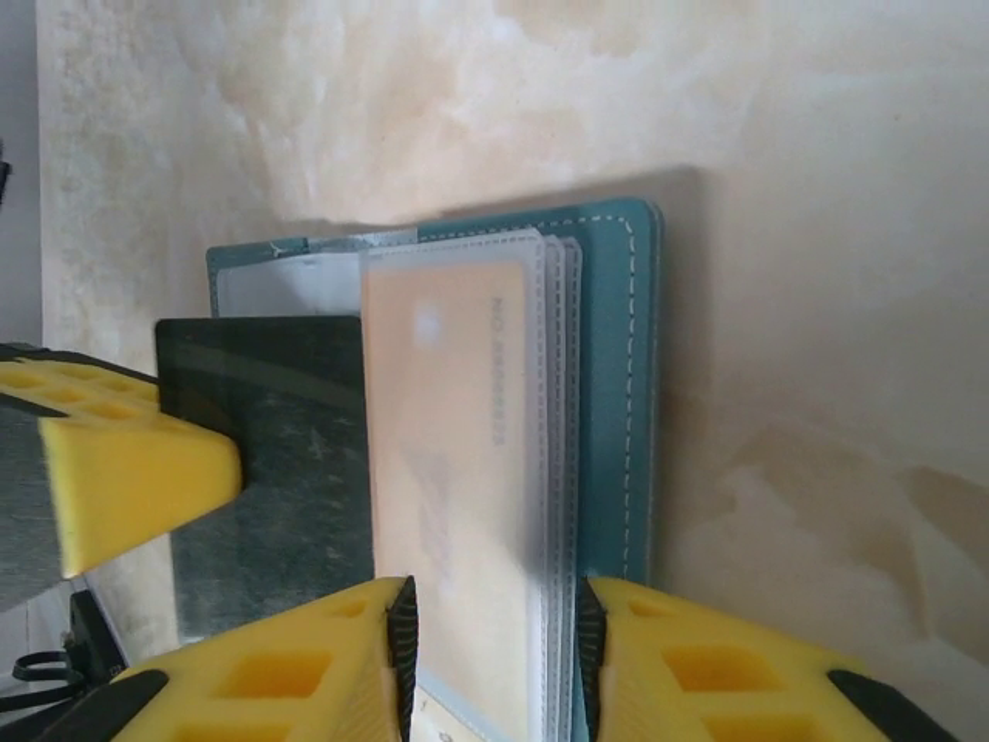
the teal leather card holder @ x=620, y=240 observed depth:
8.9 centimetres
